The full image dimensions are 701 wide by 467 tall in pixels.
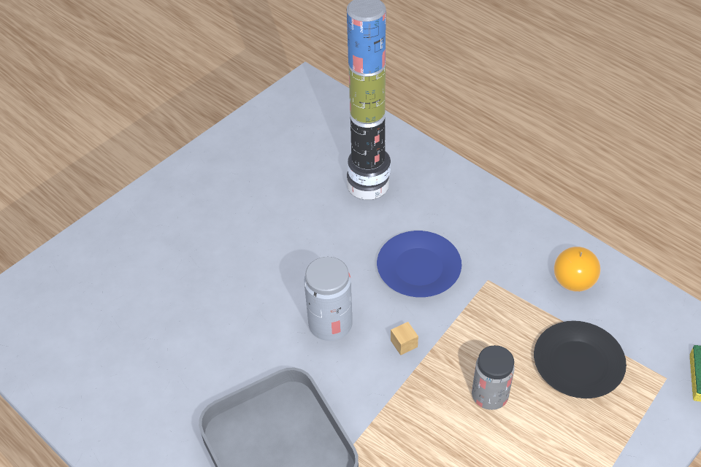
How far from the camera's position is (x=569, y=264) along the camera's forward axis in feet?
5.514

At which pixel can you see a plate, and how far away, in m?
[580, 359], 1.631 m

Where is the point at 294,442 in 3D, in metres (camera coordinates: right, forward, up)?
(-0.092, 1.543, -0.343)

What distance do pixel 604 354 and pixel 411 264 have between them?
38.7 cm

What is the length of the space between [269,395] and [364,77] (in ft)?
1.896

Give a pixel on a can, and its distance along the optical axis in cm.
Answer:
(367,95), 169.2 cm

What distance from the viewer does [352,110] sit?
1741 millimetres

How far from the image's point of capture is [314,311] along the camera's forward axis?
5.285ft

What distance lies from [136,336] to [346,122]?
663 millimetres

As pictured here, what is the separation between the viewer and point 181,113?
302.0 centimetres

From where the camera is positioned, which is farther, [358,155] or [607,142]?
[607,142]

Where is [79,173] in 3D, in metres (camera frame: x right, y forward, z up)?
(-0.823, 2.860, 0.183)

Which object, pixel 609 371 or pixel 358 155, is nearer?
pixel 609 371

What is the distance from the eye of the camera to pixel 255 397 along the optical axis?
1.599 metres

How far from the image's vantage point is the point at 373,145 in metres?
1.787

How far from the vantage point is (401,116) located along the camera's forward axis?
9.803 feet

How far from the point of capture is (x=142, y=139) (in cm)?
294.9

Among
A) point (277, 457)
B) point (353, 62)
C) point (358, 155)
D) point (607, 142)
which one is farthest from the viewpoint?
point (607, 142)

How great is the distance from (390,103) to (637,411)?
1.660 m
